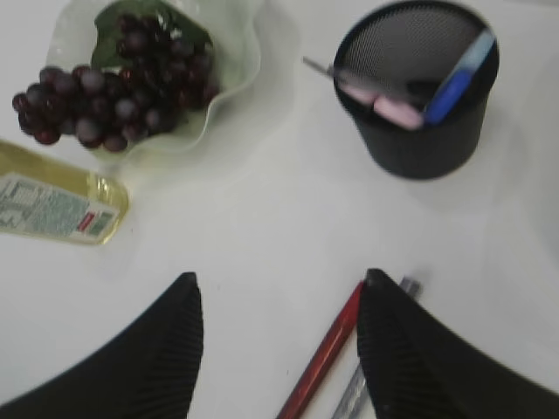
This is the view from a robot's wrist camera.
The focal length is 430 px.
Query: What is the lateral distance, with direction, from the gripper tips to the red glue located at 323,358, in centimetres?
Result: Best guess: 3.2 centimetres to the right.
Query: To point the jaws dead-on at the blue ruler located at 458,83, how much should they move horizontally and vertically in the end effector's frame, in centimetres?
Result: It's 9.2 centimetres to the right and 3.5 centimetres up.
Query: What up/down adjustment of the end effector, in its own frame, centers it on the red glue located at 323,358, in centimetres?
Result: In the end effector's frame, the vertical correction needed to align with the red glue located at 323,358 is 14.4 centimetres down.
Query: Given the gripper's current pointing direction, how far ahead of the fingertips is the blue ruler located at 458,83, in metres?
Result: Still 0.114 metres.
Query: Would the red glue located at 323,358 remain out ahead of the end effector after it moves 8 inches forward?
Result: no
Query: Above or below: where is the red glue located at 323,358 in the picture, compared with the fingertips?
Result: In the picture, the red glue located at 323,358 is below the fingertips.
